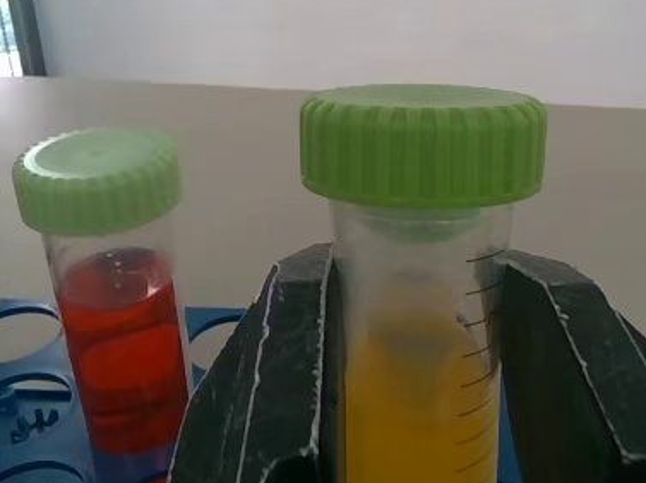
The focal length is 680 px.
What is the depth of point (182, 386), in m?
0.167
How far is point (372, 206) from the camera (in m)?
0.083
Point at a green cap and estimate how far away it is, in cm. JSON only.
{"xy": [382, 146], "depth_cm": 7.9}
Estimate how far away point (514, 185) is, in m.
0.082
